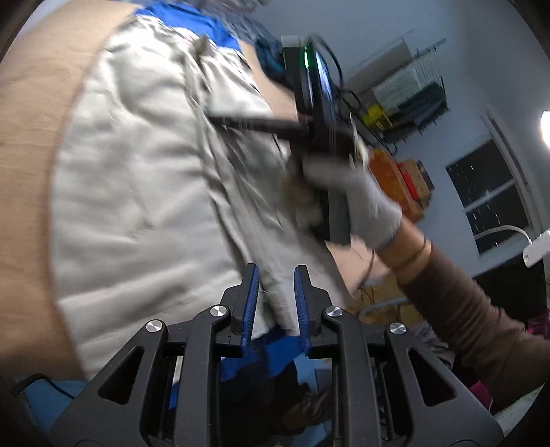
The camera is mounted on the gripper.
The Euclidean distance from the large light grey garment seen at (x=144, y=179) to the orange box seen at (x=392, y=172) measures 75.2 in.
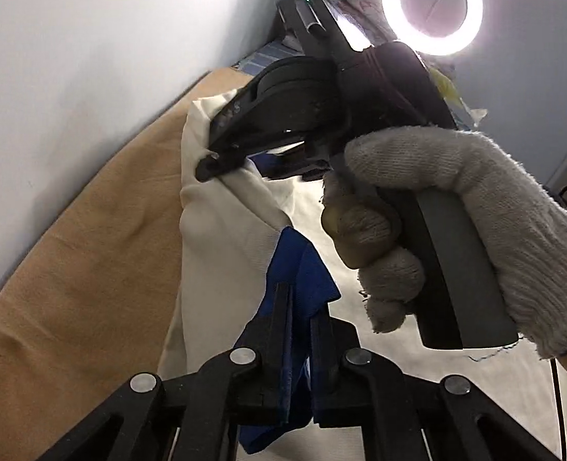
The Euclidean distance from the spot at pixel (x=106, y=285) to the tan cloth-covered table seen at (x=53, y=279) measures 1.7 in.
